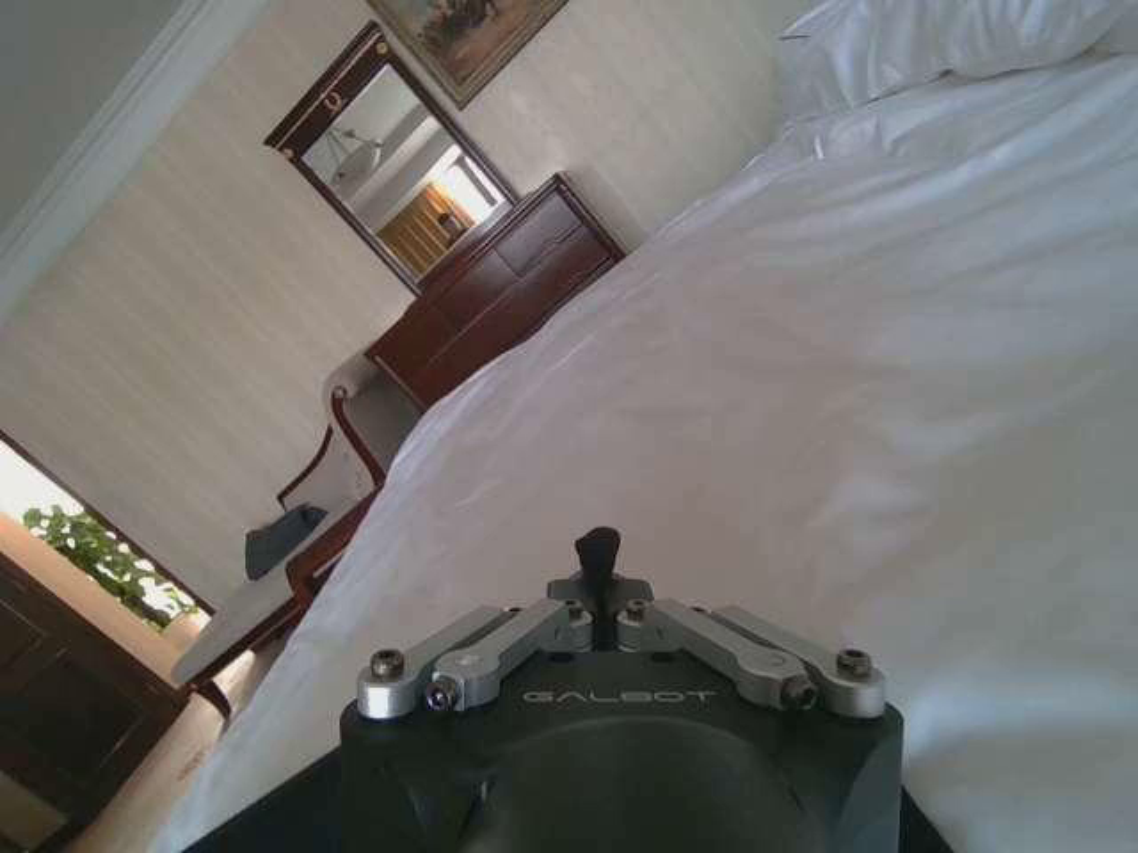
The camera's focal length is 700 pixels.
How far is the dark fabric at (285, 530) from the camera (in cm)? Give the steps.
Physical size: about 45.1 cm
Endpoints: (246, 562), (316, 507)
Size in the image = sqrt((316 - 246)^2 + (562 - 507)^2) = 89 px
Depth = focal length * physical size / size in the image = 700 * 45.1 / 89 = 354.7 cm
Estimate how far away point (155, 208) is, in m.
3.37
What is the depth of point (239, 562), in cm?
406.4
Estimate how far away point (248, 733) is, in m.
0.69
